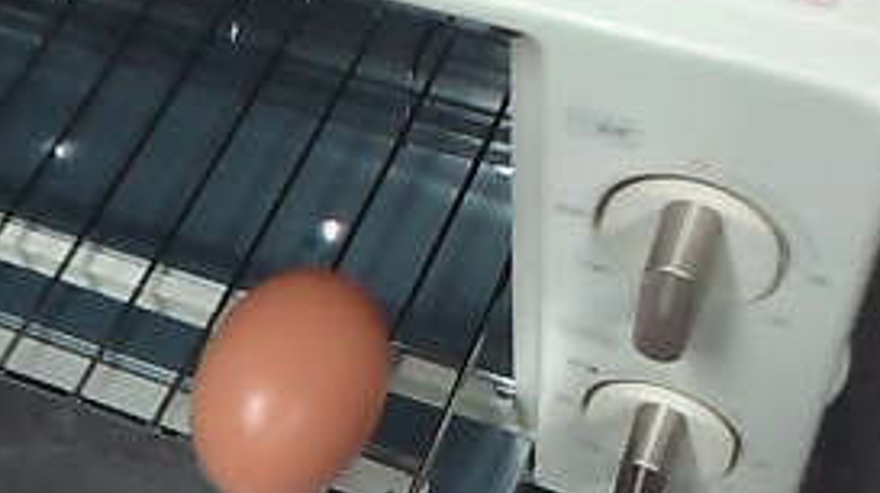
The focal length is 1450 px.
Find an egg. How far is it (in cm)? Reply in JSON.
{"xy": [291, 378], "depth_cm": 30.2}
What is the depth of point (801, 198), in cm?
25.6
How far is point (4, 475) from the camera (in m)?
0.438
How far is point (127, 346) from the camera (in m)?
0.423
